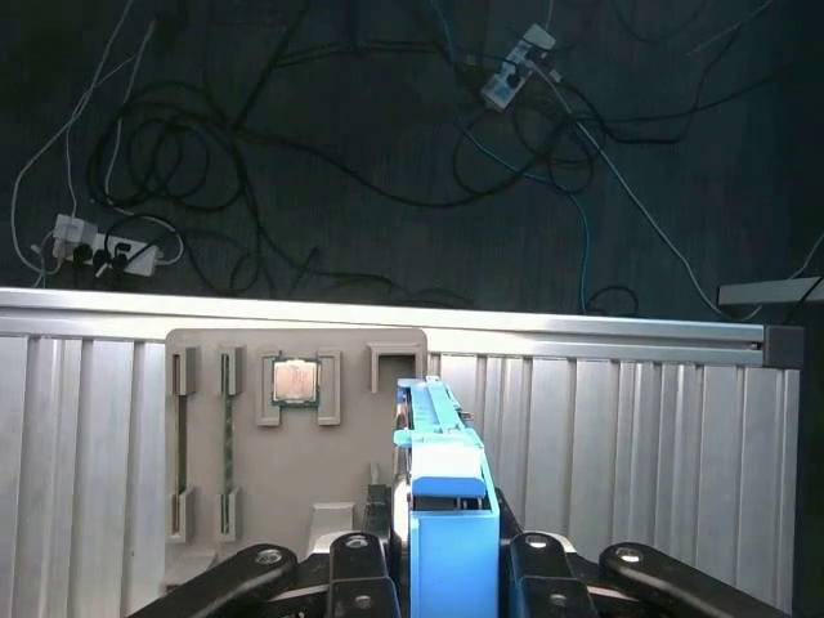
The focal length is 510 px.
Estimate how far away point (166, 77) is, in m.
1.221
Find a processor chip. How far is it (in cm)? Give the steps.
Location: (296, 374)
Endpoints: (272, 382), (317, 382)
Apparent size = 317 − 272 = 45 px
Real size ≈ 3.5 cm
Distance = focal length × real size / apparent size = 510 × 3.5 / 45 = 39.7 cm
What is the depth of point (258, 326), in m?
0.412
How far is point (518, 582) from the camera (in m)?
0.095
